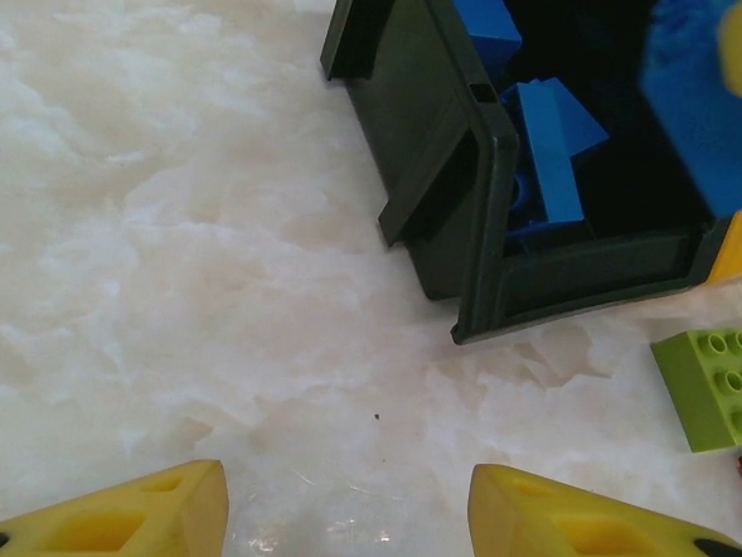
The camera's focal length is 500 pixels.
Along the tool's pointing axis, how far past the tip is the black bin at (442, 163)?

0.089 meters

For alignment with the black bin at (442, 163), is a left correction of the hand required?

no

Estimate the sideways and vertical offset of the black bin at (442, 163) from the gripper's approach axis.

0.029 meters to the right and 0.044 meters up

